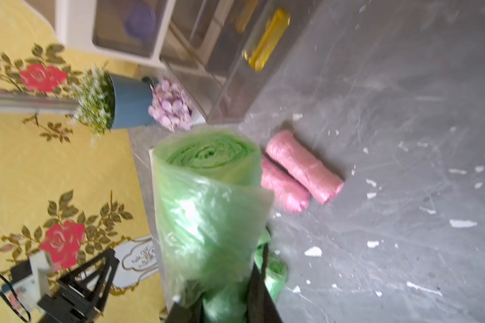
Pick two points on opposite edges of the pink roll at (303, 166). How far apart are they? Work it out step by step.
Real size ≈ 3.5 cm
Endpoints: (294, 177), (313, 156)
Apparent size = √((313 − 294)² + (177 − 156)²) = 28 px
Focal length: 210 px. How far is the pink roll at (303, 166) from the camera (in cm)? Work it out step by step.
Distance from the camera = focal length × real size / apparent size = 210 × 3.5 / 28 = 26.2 cm
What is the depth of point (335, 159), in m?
0.27
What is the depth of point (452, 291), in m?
0.20
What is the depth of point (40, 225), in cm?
59.8
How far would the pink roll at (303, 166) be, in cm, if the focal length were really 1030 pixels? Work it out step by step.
Distance from the camera = focal length × real size / apparent size = 1030 × 3.5 / 28 = 128.8 cm
